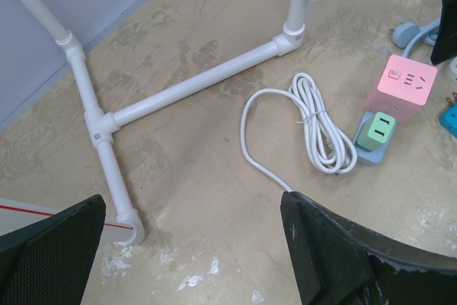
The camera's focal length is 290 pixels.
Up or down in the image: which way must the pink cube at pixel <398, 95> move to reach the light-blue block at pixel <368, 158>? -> down
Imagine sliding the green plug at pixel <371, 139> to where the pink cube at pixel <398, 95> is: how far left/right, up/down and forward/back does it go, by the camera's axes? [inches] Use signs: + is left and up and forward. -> (-1.3, 2.2, -0.1)
